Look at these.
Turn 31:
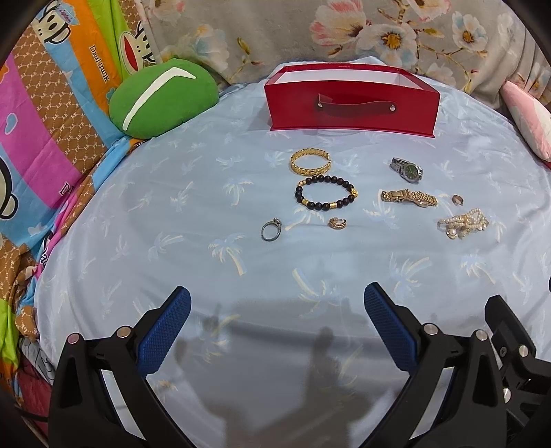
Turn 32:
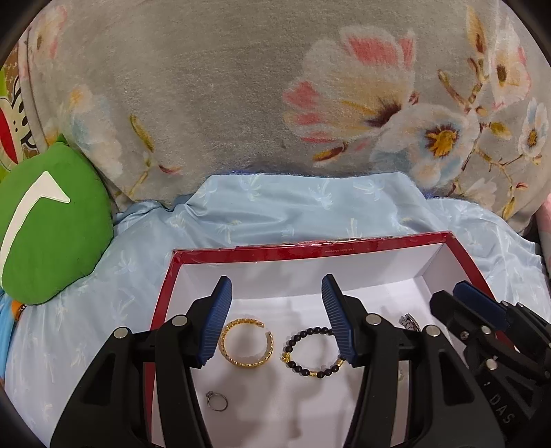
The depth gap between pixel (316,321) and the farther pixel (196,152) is 8 centimeters.
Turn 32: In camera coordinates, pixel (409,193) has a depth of 28 centimeters.
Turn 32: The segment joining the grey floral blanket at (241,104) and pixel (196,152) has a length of 10 centimeters.
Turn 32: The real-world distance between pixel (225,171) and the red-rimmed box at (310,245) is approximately 20 centimeters.
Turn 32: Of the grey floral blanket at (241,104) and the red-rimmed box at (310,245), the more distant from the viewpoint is the grey floral blanket.
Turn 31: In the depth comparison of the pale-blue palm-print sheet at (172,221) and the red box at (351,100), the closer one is the pale-blue palm-print sheet.
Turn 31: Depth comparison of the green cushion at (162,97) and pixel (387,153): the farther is the green cushion at (162,97).
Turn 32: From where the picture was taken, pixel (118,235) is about 32 centimeters away.
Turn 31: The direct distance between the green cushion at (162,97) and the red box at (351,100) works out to 52 centimeters.
